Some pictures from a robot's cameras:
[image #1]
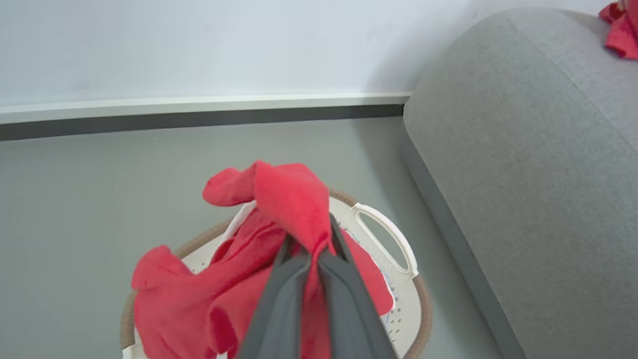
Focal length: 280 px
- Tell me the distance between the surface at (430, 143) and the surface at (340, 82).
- 23.1 cm
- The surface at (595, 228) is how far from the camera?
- 29.1 cm
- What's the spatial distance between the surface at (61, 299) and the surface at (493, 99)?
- 65.7 cm
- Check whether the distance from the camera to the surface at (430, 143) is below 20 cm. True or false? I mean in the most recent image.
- false
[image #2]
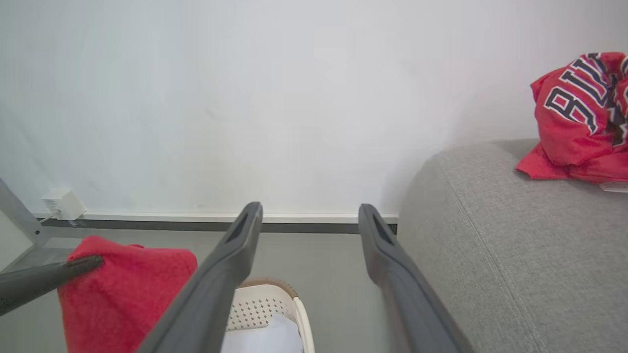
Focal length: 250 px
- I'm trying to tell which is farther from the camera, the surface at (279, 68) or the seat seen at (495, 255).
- the surface at (279, 68)
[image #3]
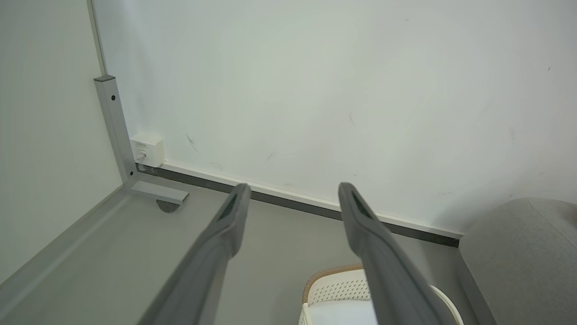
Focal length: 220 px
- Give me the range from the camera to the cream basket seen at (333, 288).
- 50.1 cm
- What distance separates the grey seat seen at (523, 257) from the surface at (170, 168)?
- 101.5 cm
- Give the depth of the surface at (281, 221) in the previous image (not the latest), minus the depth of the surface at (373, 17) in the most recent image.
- 21.9 cm
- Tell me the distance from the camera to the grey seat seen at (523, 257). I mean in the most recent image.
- 45.6 cm
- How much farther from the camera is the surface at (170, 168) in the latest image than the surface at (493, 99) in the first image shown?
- 39.1 cm
